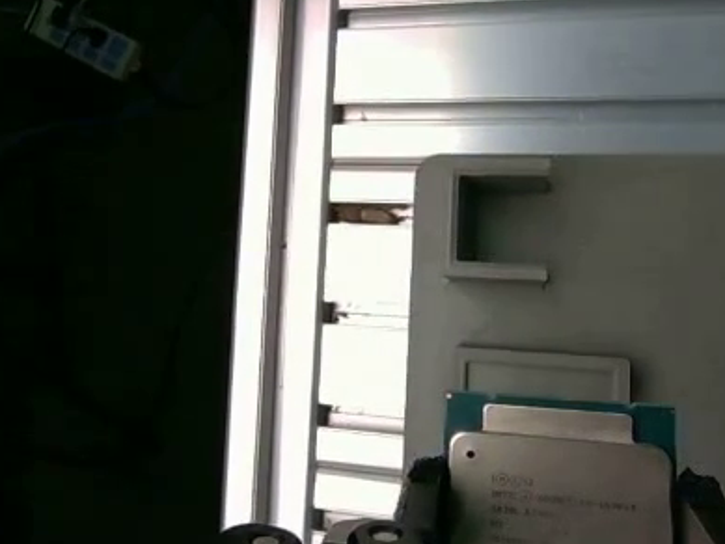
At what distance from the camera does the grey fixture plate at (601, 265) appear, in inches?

About 10.4 inches

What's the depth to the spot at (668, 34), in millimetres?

About 266 millimetres

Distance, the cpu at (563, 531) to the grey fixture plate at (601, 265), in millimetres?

About 137 millimetres

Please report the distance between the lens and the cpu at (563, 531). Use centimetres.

About 14.6 centimetres

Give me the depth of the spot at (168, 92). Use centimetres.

About 118.6 centimetres

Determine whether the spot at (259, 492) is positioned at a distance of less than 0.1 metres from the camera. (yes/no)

No

